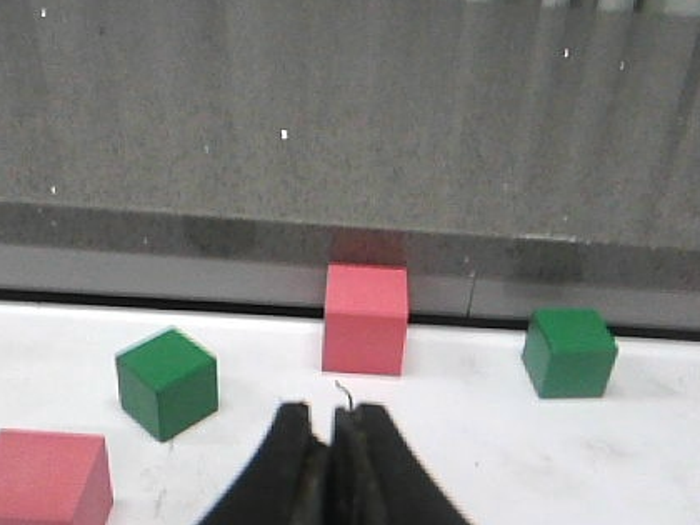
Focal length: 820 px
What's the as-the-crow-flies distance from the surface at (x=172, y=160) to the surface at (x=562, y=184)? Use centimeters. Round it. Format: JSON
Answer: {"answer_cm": 32}
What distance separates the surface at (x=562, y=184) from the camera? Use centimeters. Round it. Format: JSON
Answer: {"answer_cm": 68}
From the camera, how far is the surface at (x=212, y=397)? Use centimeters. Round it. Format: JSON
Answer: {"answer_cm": 55}
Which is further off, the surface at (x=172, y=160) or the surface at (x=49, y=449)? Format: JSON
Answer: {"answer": "surface at (x=172, y=160)"}
